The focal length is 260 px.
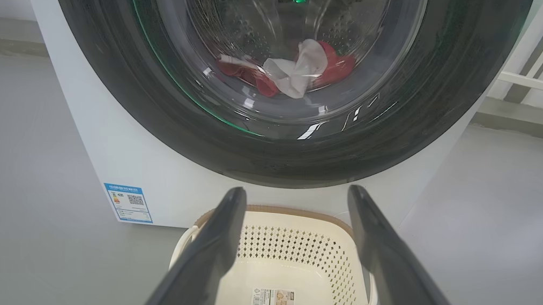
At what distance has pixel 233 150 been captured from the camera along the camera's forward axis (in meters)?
0.371

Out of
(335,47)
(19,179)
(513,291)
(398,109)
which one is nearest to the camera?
(398,109)

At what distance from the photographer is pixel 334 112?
37.1 cm

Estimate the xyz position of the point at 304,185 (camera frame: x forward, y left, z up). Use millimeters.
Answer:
(399, -51, -52)

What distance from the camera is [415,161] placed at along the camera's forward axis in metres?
0.405

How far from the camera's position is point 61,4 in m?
0.270

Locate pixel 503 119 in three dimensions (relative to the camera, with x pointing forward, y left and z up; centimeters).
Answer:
(106.2, -105.1, 15.2)

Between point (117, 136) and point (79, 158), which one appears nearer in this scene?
point (117, 136)

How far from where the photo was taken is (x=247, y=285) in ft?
1.625

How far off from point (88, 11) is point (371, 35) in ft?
1.101

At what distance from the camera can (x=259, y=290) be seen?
0.489 meters

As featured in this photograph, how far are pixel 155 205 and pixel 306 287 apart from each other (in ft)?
1.090

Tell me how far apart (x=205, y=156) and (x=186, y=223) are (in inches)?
9.45

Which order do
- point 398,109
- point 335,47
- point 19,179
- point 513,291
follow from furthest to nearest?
1. point 19,179
2. point 513,291
3. point 335,47
4. point 398,109

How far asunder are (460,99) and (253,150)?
0.270 m

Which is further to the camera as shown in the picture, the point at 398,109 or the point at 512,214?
the point at 512,214

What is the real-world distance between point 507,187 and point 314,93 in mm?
822

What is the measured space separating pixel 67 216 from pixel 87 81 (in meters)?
0.383

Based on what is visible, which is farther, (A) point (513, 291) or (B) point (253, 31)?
(A) point (513, 291)

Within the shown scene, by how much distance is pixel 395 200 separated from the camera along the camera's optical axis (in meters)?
0.466

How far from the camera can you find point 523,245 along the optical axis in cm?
60.8

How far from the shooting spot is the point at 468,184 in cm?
77.3

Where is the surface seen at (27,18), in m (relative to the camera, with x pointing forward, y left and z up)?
(1.024, 0.942, 0.520)
